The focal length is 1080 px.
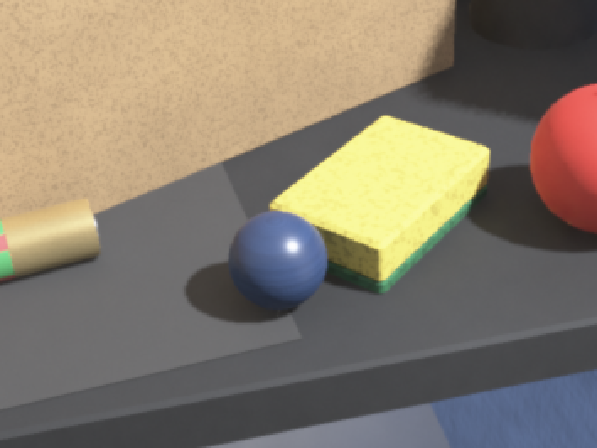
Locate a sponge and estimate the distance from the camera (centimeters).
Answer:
[388, 199], 45.8 centimeters

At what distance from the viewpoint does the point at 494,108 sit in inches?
22.33

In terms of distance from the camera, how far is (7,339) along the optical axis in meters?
0.43

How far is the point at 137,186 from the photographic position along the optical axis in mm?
513

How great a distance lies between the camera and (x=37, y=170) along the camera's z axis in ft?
1.56

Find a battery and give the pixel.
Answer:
(36, 241)

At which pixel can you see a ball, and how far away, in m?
(277, 260), 0.416 m
